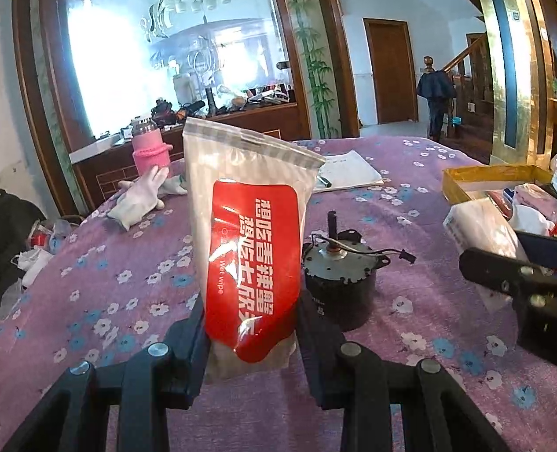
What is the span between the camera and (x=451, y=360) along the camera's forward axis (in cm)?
15.3

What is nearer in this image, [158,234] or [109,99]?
[158,234]

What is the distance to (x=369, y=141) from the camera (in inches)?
26.48

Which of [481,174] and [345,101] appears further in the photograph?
[345,101]

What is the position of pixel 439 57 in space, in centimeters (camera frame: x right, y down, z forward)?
(319.2, -321.3, 377.7)

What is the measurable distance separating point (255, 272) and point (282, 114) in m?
1.184

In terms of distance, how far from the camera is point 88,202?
49.76 inches

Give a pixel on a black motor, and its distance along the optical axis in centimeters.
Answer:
(336,282), 18.1 centimeters

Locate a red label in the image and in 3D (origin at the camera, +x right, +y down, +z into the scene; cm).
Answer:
(251, 264), at (-1.1, 1.5, 10.8)

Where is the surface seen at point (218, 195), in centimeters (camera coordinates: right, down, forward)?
(-2.5, -1.3, 11.2)

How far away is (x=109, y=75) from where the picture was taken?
46.43 inches

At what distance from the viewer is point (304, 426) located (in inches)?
5.38

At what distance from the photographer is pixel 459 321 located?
181 millimetres

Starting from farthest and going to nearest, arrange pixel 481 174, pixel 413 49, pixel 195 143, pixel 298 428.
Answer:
pixel 413 49
pixel 481 174
pixel 298 428
pixel 195 143

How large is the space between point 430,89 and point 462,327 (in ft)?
10.496

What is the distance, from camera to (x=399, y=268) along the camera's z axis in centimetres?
25.4

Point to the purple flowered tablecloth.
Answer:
(123, 309)

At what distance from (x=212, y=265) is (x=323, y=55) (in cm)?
142.8

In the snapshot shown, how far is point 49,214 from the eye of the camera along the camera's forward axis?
1.259 m

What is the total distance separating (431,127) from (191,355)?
3.536 meters
